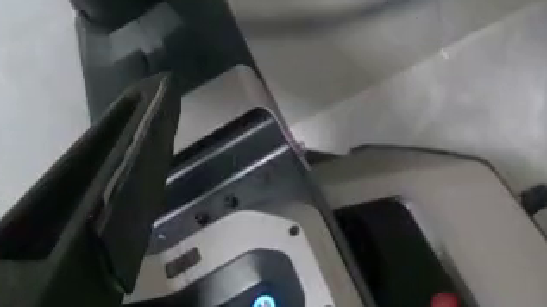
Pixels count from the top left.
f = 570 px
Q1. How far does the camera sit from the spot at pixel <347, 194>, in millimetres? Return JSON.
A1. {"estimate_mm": 676}

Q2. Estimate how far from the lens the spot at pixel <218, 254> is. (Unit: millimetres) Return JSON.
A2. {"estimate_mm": 445}

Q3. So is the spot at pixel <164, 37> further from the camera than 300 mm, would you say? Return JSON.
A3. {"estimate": true}

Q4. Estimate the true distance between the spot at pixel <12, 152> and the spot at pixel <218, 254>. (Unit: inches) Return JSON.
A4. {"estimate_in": 22.4}

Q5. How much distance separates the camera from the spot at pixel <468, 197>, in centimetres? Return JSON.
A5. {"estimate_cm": 65.3}

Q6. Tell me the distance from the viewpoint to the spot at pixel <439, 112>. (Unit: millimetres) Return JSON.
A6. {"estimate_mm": 906}

